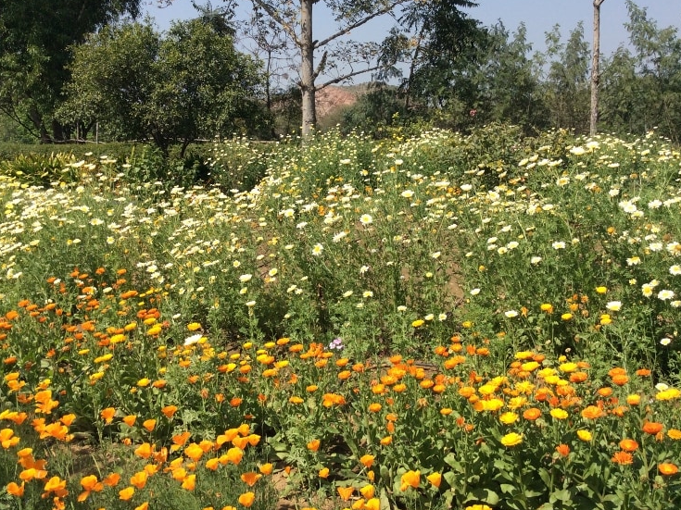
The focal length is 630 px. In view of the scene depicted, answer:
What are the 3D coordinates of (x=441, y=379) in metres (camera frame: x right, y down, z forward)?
(0.42, 0.52, 2.64)

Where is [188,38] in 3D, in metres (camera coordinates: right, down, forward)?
(-3.43, -4.90, 14.18)

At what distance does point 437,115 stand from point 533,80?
8.23 meters

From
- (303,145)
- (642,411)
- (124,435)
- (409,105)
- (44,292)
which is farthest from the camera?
(409,105)

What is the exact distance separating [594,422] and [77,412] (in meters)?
2.62

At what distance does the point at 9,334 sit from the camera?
12.7 feet

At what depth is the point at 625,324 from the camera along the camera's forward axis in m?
3.19

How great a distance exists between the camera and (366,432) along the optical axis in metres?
2.73

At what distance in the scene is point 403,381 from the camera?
110 inches

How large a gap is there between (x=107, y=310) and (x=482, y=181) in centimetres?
499

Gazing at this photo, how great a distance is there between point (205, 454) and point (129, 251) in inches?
138

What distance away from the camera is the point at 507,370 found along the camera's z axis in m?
3.28

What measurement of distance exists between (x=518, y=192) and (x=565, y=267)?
2.40m

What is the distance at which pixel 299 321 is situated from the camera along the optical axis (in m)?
3.89

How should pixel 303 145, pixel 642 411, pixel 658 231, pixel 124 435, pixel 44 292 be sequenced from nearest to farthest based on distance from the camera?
pixel 642 411, pixel 124 435, pixel 658 231, pixel 44 292, pixel 303 145

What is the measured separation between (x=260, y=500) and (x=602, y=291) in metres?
2.09

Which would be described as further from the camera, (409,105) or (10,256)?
(409,105)

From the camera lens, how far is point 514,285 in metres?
3.92

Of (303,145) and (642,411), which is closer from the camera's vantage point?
(642,411)

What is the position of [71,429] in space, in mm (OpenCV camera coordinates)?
(-1445, 937, 3389)

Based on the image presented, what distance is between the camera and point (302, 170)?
28.3ft

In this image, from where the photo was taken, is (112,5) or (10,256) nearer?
(10,256)

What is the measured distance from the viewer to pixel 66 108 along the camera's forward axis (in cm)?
1590
